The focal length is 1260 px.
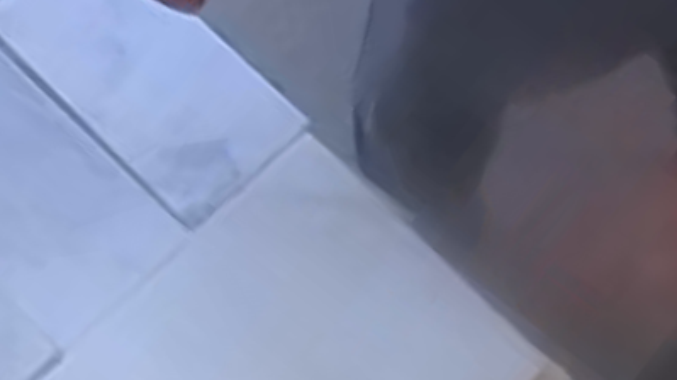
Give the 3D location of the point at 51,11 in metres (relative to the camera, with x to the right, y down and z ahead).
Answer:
(-0.137, -0.086, 0.598)

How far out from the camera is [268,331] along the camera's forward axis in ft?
1.792

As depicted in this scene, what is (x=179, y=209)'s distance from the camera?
0.565 meters

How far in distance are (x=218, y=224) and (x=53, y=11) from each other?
135mm

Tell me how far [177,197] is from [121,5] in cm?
9.9

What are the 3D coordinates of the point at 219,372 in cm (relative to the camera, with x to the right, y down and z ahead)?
(-5.1, 7.8, 54.1)

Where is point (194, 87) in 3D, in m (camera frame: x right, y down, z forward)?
(-0.067, -0.048, 0.582)

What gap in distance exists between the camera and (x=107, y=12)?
1.945ft

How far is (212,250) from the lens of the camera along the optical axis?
1.834 feet

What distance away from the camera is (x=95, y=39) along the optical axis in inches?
23.20

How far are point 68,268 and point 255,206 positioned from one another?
0.087 m

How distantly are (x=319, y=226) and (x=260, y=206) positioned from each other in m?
0.028

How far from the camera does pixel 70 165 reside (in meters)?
0.570

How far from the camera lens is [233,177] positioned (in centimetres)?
56.9

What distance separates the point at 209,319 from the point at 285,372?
1.61 inches

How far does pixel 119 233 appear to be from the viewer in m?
0.561

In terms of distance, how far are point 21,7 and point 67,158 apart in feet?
0.278

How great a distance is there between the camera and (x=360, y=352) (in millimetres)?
541
